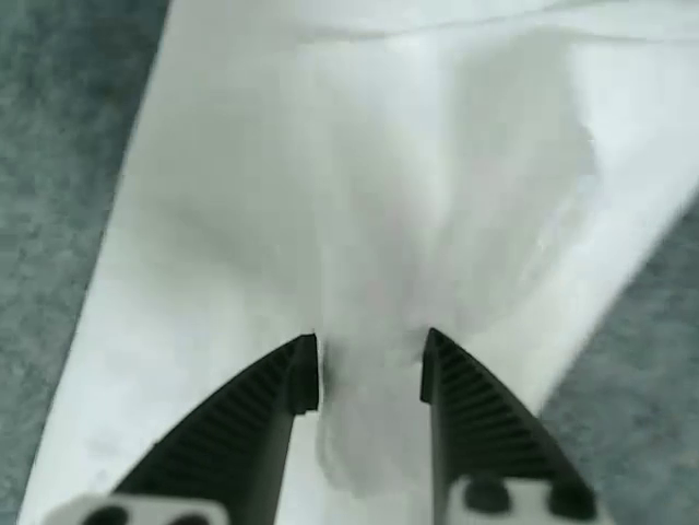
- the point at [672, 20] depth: 12.1cm
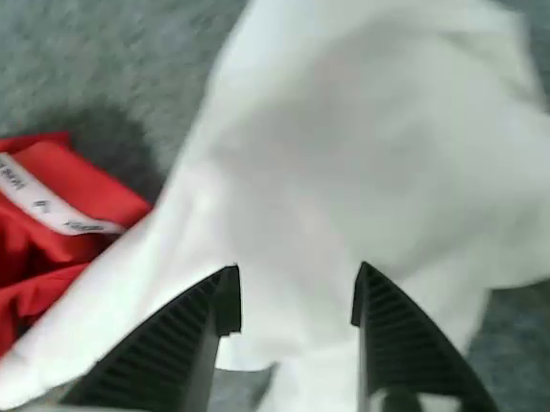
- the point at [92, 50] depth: 19.7cm
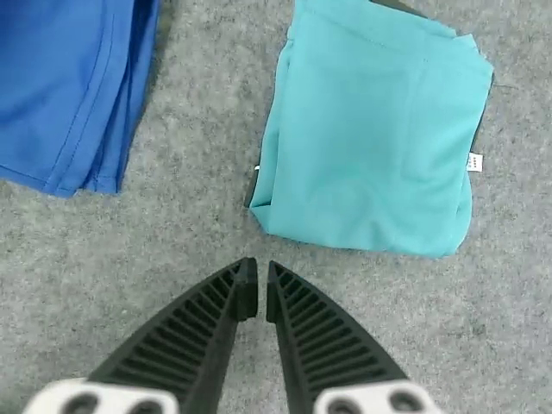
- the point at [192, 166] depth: 27.4cm
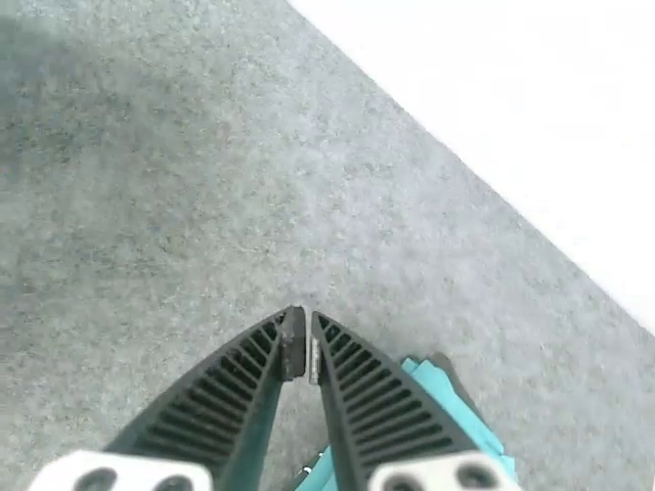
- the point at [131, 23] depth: 39.5cm
